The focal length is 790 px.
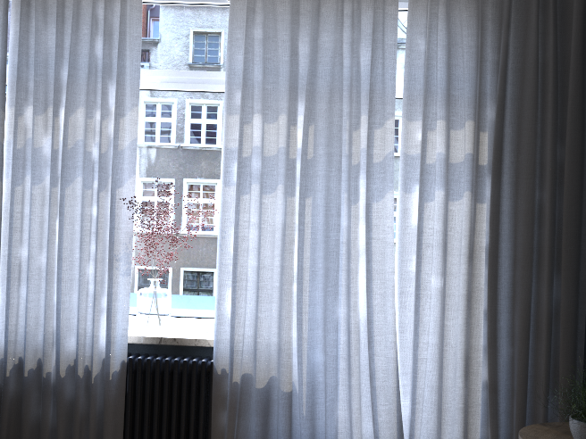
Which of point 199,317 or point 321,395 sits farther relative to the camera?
point 199,317

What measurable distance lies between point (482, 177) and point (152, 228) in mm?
1662

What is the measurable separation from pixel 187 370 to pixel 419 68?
74.8 inches

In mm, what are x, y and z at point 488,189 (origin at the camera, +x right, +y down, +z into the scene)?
(962, -148, 3856)

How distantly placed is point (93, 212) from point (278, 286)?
100cm

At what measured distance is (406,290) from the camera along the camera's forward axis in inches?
152

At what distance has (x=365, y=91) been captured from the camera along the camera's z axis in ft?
12.9

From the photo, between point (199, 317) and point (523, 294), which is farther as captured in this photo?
point (199, 317)

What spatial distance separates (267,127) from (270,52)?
1.21 ft

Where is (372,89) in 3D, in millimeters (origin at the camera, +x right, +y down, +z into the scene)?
(392, -637, 3864)

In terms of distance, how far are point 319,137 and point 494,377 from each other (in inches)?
57.3

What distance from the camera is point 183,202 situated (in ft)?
14.4

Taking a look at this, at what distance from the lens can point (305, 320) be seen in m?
3.87

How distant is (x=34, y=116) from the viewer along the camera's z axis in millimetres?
4020

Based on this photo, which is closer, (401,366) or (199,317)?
(401,366)

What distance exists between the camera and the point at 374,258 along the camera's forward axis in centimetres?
384

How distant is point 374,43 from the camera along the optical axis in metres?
3.87

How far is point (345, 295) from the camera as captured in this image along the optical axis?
3.88m

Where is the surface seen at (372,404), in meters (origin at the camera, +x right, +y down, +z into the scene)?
(0.39, 0.90, 3.81)

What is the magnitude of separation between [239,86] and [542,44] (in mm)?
1512

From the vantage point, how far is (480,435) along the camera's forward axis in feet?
12.5
